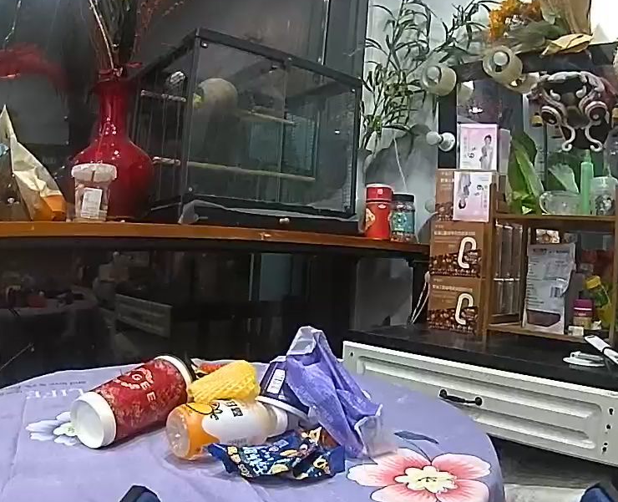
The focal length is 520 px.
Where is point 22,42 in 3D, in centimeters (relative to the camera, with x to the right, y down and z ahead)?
(-90.5, -69.0, 134.1)

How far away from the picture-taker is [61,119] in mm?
1460

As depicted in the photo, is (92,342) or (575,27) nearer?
(575,27)

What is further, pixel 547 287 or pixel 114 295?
pixel 114 295

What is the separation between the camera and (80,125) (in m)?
1.454

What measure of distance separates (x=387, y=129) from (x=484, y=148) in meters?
0.458

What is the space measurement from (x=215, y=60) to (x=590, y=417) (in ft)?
4.119

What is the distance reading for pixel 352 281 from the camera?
1919mm

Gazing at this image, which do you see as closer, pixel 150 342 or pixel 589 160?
pixel 589 160

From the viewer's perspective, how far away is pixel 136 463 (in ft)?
1.600

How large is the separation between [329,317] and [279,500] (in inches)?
58.54

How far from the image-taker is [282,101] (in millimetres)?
1666

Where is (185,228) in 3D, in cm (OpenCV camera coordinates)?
(-26.5, -5.3, 108.5)

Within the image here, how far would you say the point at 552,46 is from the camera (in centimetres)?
118.5

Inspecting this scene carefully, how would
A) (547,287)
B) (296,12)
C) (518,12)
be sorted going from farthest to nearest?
(296,12) > (518,12) > (547,287)

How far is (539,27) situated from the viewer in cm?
129.9

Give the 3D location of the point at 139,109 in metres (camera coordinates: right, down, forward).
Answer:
(-0.508, -0.432, 1.440)

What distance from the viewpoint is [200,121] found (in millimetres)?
1299

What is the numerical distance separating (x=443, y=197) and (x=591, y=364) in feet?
2.260

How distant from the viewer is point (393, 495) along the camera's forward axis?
437 mm

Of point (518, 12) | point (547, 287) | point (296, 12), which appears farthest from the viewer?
point (296, 12)

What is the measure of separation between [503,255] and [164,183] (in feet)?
3.009

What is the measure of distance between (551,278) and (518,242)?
0.179 metres
